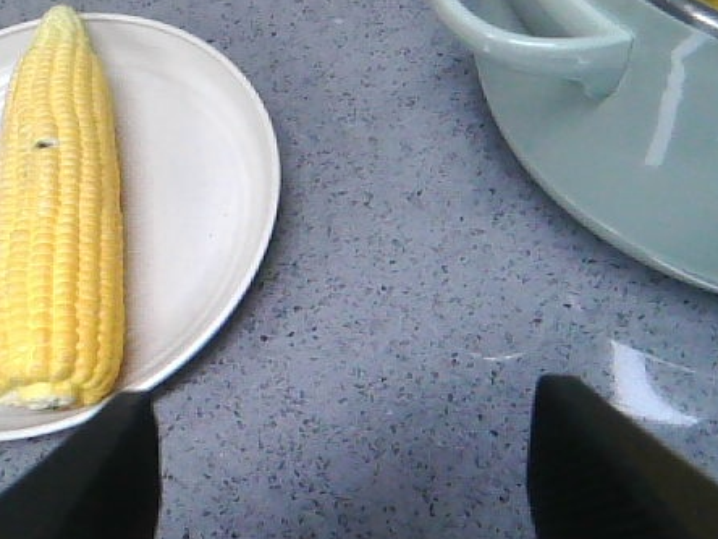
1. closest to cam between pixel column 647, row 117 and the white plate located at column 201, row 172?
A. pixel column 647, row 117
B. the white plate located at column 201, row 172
A.
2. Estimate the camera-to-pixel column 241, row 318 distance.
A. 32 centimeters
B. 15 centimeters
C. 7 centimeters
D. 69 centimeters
A.
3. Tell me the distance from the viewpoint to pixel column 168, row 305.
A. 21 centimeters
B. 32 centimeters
B.
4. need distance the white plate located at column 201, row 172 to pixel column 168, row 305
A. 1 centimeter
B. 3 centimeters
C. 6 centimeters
C.
